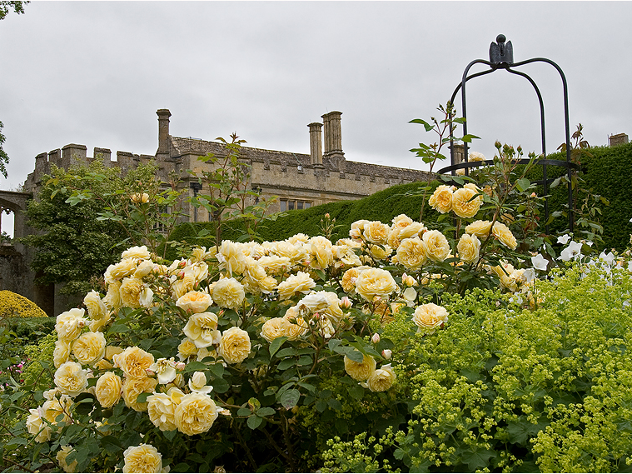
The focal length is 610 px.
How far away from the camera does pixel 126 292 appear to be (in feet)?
6.20

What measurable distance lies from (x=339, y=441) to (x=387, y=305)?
2.22 feet

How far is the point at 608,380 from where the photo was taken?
1473mm

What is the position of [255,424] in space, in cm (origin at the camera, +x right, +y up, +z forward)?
(-16, -50, 163)

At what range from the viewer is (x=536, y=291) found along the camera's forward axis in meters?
2.40

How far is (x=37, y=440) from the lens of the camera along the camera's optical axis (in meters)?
2.15

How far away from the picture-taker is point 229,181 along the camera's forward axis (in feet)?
10.8

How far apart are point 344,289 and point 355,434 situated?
51 cm

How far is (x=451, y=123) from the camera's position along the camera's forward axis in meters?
2.89

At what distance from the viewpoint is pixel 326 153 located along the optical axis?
26141 mm

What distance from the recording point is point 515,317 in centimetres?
180

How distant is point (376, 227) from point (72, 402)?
4.22ft

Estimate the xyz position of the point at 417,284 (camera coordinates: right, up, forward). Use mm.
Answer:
(405, -189, 2441)

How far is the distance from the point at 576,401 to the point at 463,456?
1.24 ft

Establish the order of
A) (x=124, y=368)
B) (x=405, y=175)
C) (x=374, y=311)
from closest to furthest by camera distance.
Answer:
(x=124, y=368) → (x=374, y=311) → (x=405, y=175)

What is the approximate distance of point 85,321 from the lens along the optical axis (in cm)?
199

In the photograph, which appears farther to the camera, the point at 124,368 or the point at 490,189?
the point at 490,189

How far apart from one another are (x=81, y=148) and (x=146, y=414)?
22370 mm

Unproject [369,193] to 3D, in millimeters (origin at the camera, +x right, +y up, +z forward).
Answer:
(2158, 1756, 24739)

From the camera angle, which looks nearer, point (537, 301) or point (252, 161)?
point (537, 301)

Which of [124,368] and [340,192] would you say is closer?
[124,368]

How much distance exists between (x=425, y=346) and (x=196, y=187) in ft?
58.8

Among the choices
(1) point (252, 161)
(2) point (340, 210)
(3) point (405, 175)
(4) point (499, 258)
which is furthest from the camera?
(3) point (405, 175)
